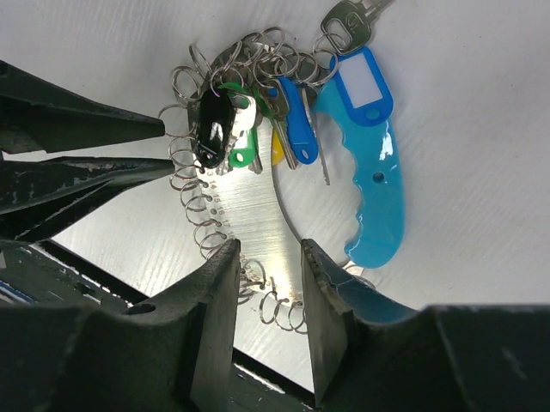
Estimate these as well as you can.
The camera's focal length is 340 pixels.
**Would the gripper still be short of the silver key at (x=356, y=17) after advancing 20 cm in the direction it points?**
nope

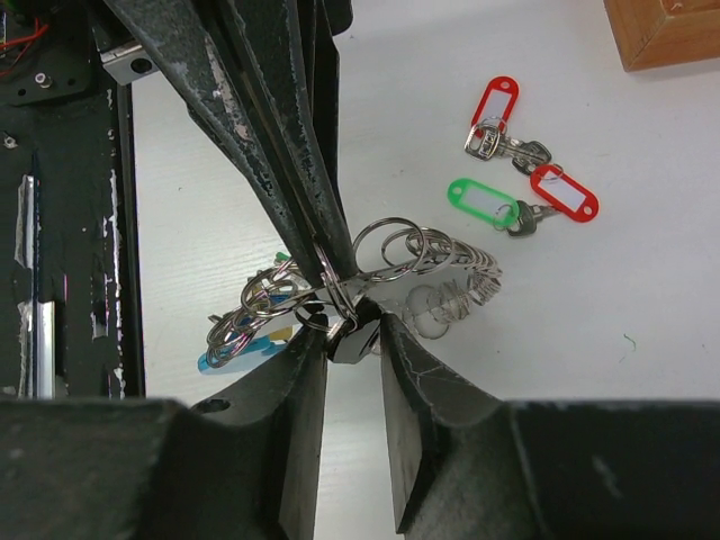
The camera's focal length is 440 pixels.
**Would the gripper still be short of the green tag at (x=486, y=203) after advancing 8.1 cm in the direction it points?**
yep

